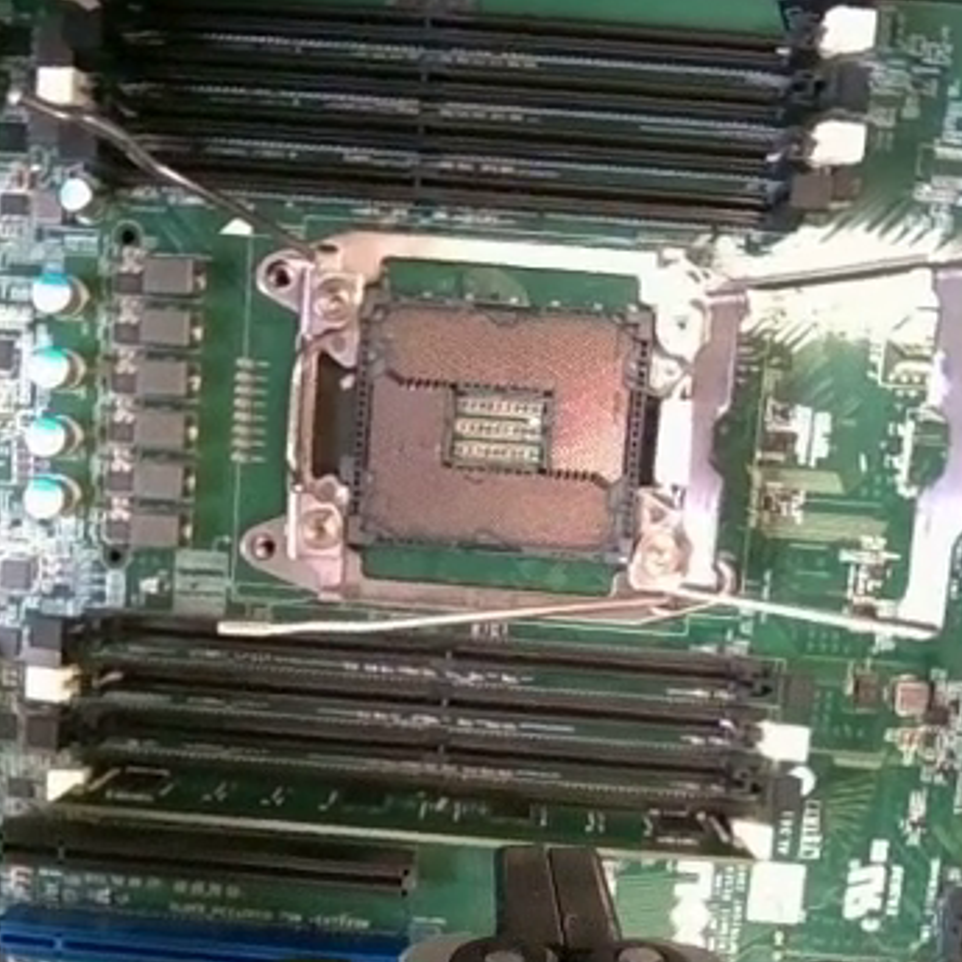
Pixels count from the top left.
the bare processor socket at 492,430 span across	85 mm
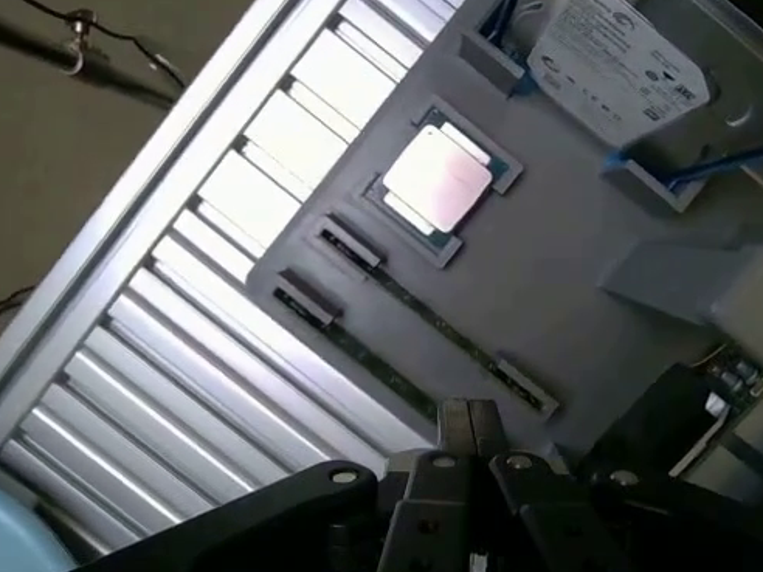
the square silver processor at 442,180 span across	42 mm
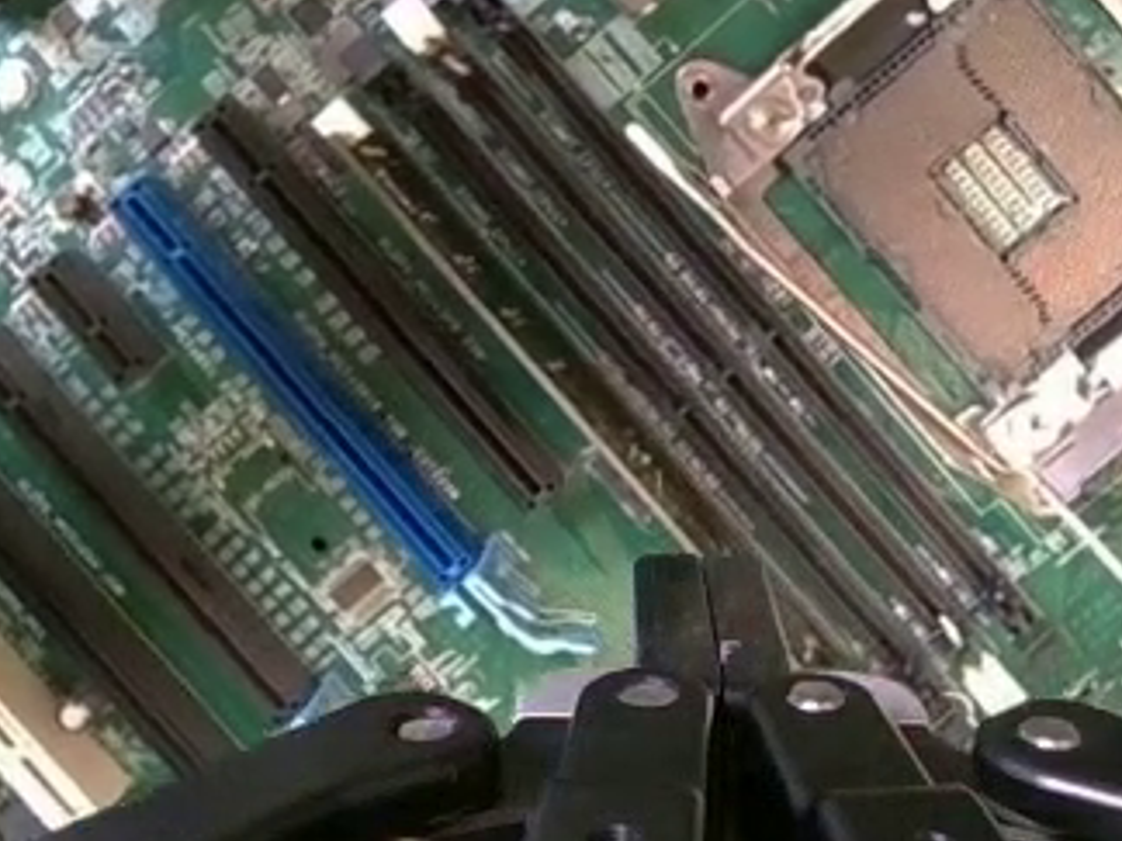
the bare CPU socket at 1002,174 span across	58 mm
